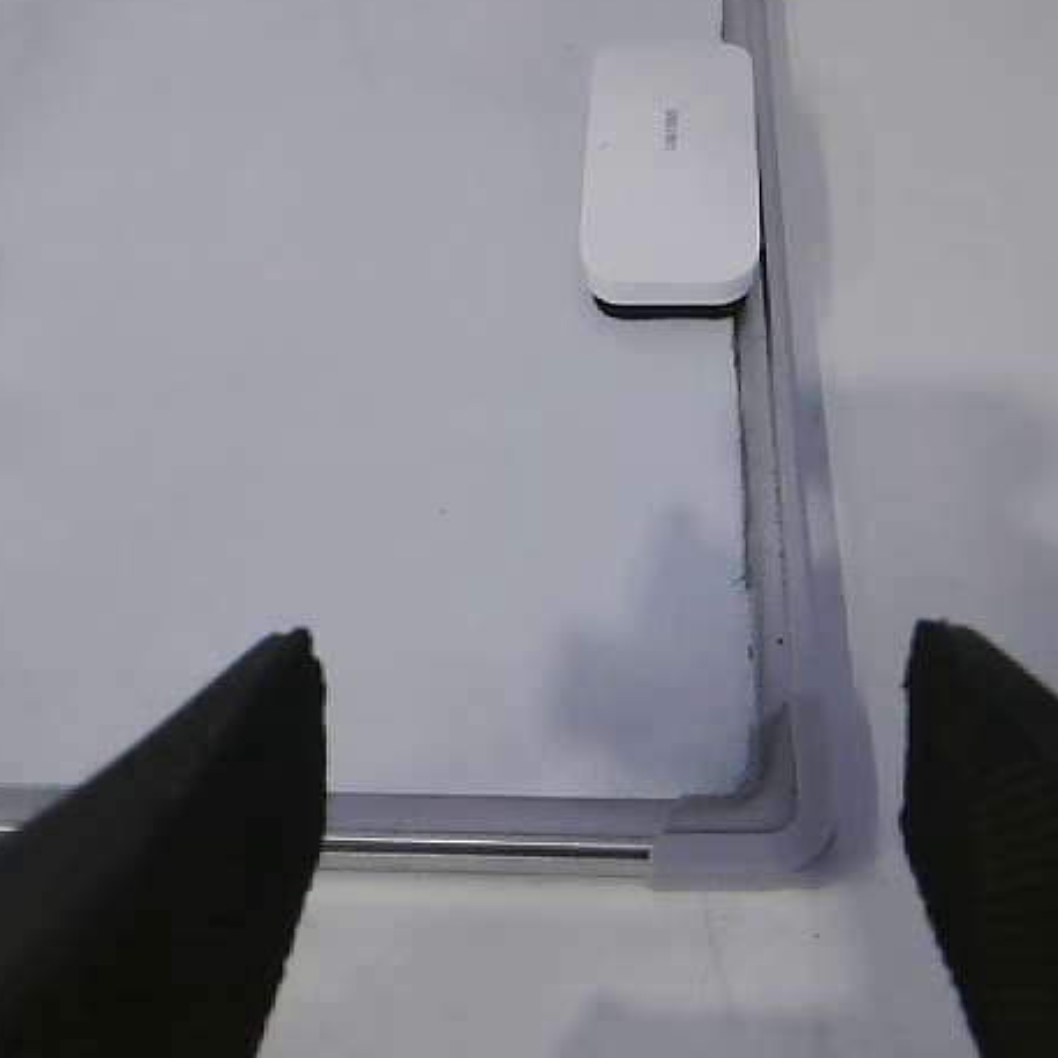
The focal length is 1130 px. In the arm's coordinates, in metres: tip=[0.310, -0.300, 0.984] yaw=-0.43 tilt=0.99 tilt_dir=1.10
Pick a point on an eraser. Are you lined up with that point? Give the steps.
Eraser: pixel (670, 167)
Where the gripper would land if it went straight down: (552, 974)
Error right in the image: about 0.038 m
Error up in the image: about 0.258 m
Image right, in the arm's axes = (cos(yaw), sin(yaw)) = (cos(-0.43), sin(-0.43)) = (0.909, -0.417)
Image up, in the arm's axes = (-sin(yaw), cos(yaw)) = (0.417, 0.909)
Move = error right * image right + error up * image up = 0.038 * (0.909, -0.417) + 0.258 * (0.417, 0.909) = (0.142, 0.219) m
Target = tip + move = (0.310, -0.300) + (0.142, 0.219) = (0.452, -0.081) m
Distance to move = sqrt(0.142^2 + 0.219^2) = 0.261 m
Lined up (within 0.02 m)? 0.261 >= 0.02, so no
